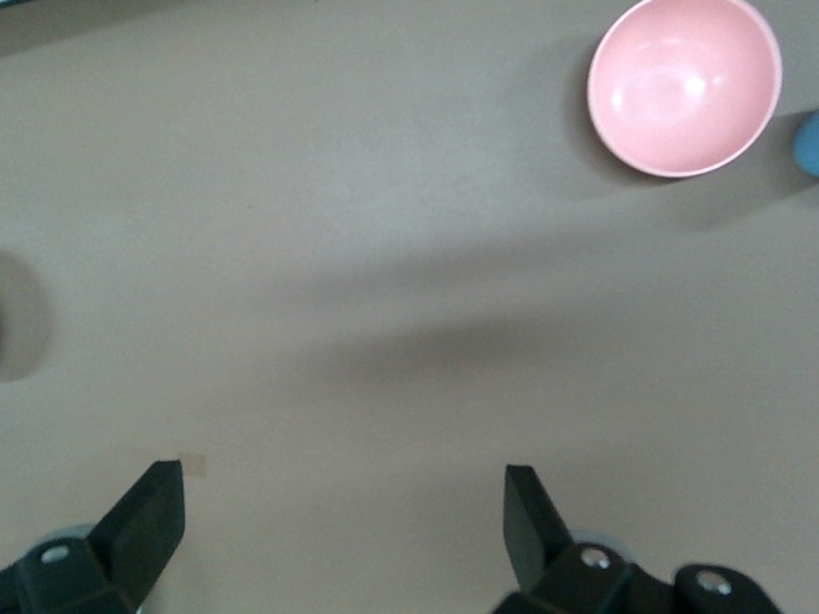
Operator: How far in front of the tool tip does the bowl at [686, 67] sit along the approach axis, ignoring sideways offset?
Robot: Around 11.3 inches.
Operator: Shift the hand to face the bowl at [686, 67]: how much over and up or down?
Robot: 10.0 inches to the right / 7.7 inches up.
